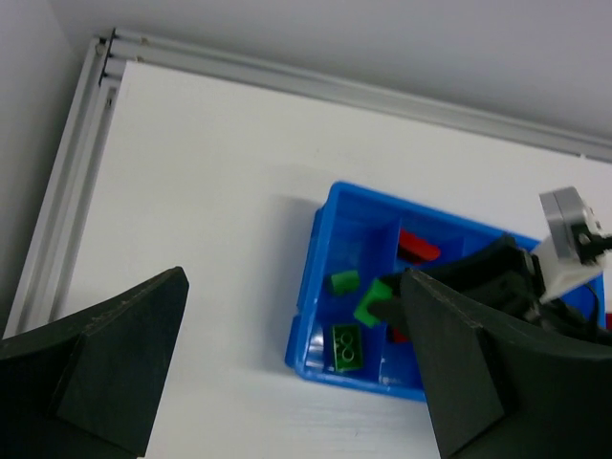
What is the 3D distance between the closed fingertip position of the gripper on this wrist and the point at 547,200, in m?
0.217

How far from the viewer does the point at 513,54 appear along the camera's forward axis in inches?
18.79

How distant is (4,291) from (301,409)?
0.344m

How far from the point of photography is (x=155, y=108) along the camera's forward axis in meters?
0.453

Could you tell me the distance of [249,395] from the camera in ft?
1.294

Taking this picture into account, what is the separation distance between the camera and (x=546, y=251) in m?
0.280

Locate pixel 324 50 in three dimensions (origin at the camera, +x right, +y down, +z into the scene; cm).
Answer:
(2.0, -23.7, 49.2)

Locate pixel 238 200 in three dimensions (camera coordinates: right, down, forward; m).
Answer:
(-0.085, -0.035, 0.448)

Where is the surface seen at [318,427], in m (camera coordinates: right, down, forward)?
(0.010, 0.213, 0.402)

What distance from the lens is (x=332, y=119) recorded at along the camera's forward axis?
0.508 metres

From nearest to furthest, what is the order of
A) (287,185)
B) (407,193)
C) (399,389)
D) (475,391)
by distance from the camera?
(475,391)
(399,389)
(287,185)
(407,193)

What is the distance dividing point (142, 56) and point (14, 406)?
19.76 inches

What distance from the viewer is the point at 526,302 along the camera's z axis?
26.3 cm

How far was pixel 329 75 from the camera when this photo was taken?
52.4cm

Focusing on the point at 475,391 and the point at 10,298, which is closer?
the point at 475,391

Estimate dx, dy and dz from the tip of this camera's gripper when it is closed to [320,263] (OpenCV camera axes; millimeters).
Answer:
(18, 14, 216)

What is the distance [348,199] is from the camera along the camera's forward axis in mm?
412

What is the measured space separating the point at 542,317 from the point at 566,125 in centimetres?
49.8

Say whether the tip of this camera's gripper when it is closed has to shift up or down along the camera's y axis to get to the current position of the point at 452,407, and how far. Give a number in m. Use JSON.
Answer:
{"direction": "down", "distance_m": 0.029}

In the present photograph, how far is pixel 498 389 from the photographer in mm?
75

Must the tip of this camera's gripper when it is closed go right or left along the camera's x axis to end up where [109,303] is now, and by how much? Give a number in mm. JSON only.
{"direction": "left", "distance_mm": 50}

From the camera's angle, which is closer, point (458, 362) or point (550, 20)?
point (458, 362)

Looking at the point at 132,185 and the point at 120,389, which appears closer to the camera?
the point at 120,389

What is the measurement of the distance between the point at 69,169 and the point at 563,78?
0.648 m

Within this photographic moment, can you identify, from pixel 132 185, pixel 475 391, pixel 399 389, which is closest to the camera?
pixel 475 391

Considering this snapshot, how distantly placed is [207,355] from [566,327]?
32.9cm

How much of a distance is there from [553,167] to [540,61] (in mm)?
174
